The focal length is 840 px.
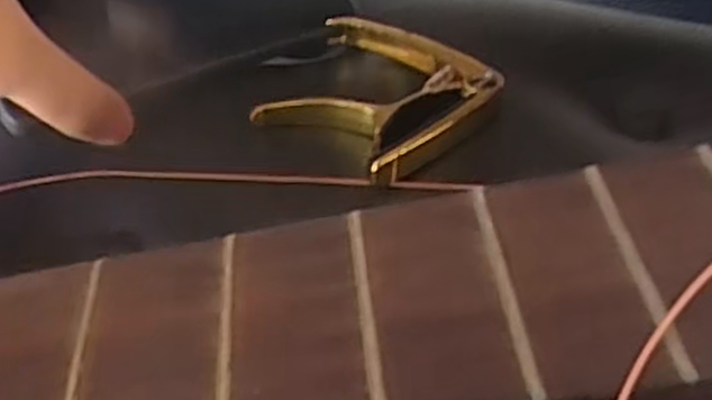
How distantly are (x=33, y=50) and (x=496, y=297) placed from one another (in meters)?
0.187

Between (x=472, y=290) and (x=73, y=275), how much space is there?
8.0cm

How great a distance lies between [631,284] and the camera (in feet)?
0.471

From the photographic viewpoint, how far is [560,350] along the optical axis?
0.137 metres

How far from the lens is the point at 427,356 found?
140mm

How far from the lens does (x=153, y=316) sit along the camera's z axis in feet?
0.513

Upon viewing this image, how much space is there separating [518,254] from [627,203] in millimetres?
24

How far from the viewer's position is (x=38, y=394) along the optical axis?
145 millimetres

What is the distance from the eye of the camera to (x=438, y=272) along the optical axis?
15.3 cm

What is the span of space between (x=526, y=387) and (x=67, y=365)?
0.080 meters

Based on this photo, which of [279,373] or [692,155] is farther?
[692,155]

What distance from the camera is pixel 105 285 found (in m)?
0.164

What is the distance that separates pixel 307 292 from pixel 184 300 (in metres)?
0.024

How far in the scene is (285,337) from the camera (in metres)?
0.147

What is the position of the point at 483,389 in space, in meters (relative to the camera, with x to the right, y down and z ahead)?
(0.020, 0.030, 0.134)

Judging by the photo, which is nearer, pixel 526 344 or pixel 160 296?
pixel 526 344

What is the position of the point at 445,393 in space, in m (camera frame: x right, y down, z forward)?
(0.014, 0.031, 0.134)

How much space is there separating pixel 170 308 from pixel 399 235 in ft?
0.149

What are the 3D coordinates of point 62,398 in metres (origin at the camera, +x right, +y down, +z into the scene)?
(-0.051, 0.034, 0.145)

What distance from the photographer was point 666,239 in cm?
15.0
